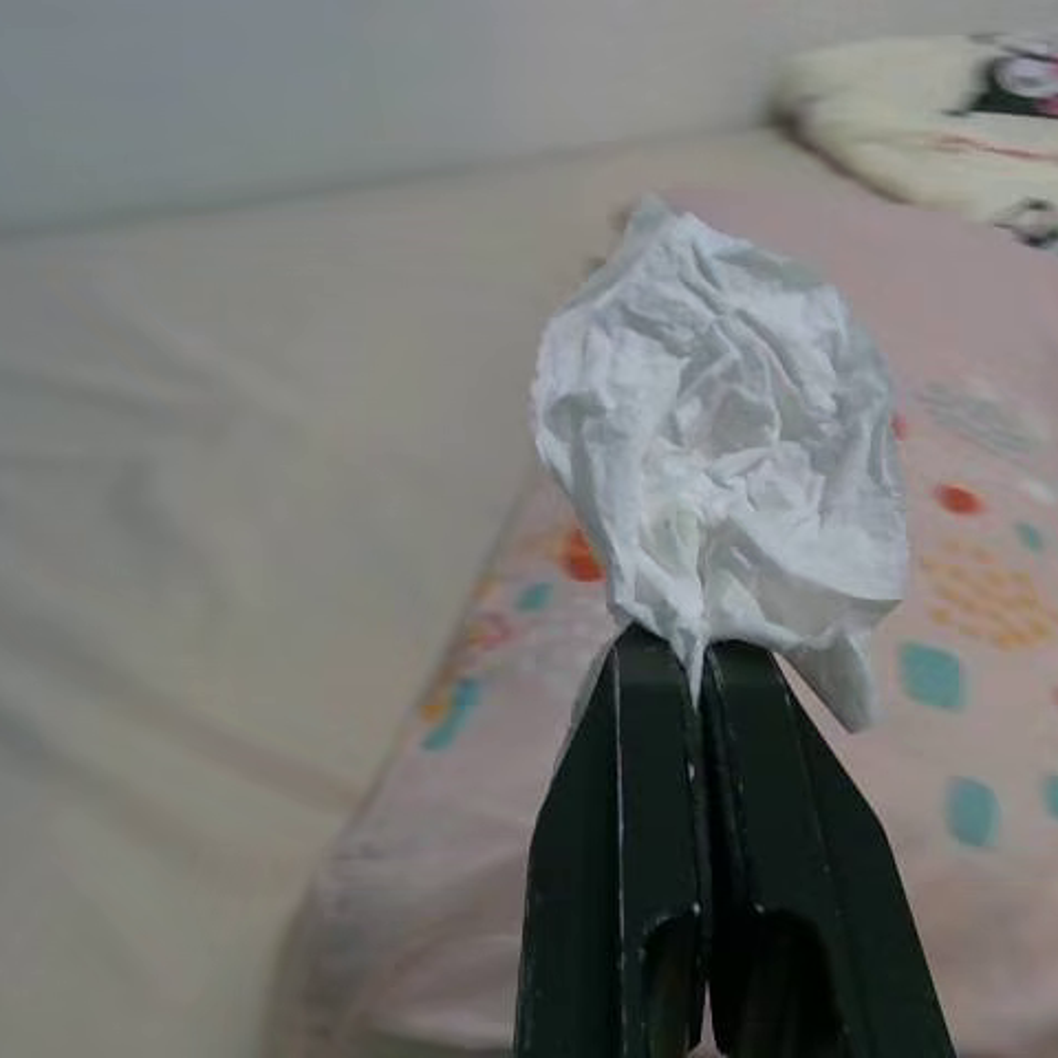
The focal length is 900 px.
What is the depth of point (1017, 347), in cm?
53.9
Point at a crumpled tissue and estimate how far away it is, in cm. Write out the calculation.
Position in the image: (726, 450)
Endpoints: (532, 397), (905, 512)
Size in pixels = sqrt((905 - 532)^2 + (512 - 397)^2) = 390 px
Real size ≈ 5.3 cm
Distance = focal length * real size / size in pixels = 900 * 5.3 / 390 = 12.2 cm
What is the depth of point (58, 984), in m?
0.387
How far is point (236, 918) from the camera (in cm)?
40.8
